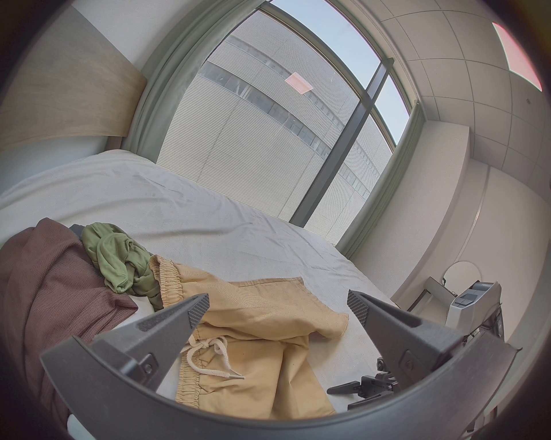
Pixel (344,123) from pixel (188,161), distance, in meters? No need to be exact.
That's roughly 1.55 m.
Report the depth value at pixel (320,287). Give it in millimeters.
The camera is 547 mm from pixel (320,287).
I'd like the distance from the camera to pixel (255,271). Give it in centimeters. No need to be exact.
Pixel (255,271) sits about 44 cm away.
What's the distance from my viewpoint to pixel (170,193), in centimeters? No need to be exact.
Roughly 56 cm from the viewpoint.
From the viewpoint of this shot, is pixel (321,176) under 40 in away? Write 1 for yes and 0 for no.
0
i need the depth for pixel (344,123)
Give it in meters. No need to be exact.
It's 1.33 m away.
